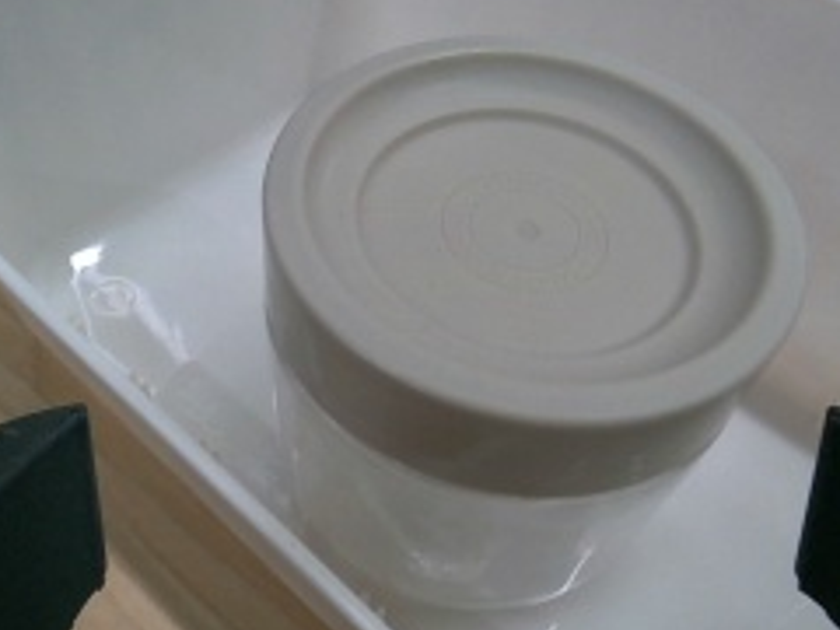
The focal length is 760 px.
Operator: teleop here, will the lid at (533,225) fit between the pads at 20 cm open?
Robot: Yes.
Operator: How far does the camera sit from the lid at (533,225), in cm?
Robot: 11.7 cm.
